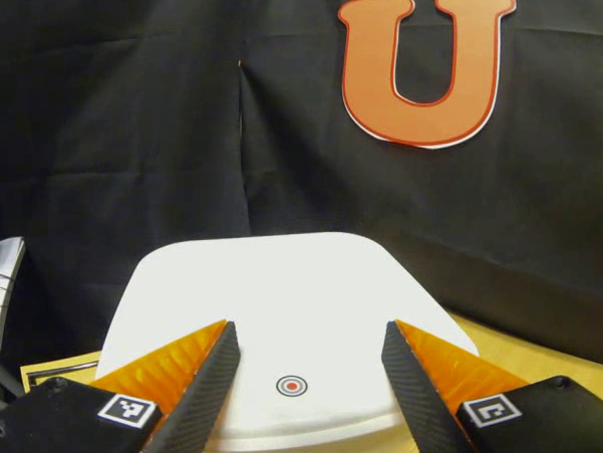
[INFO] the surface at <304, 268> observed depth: 231 millimeters
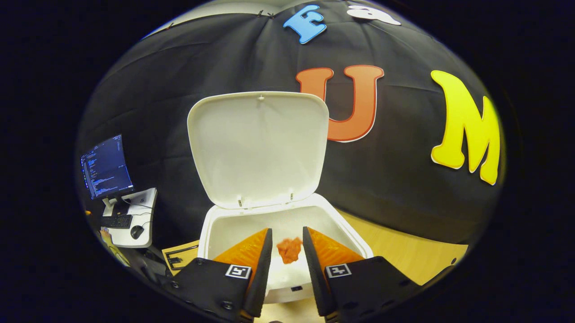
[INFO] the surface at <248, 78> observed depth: 525 millimeters
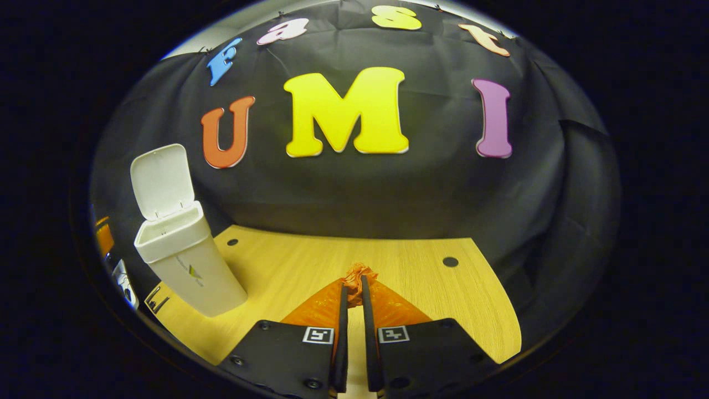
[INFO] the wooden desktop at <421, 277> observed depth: 459 millimeters
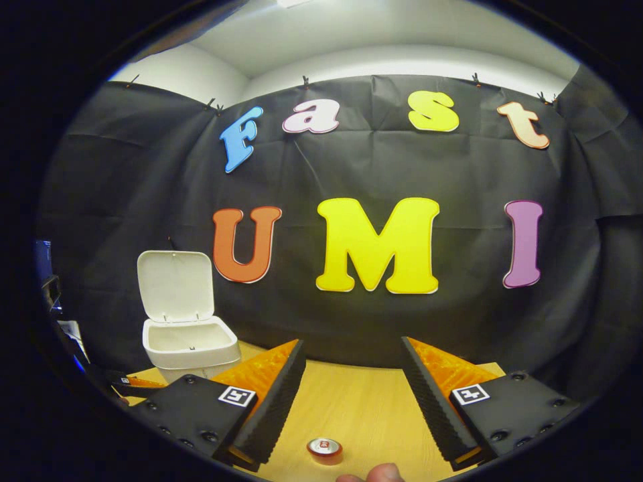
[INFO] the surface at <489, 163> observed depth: 531 millimeters
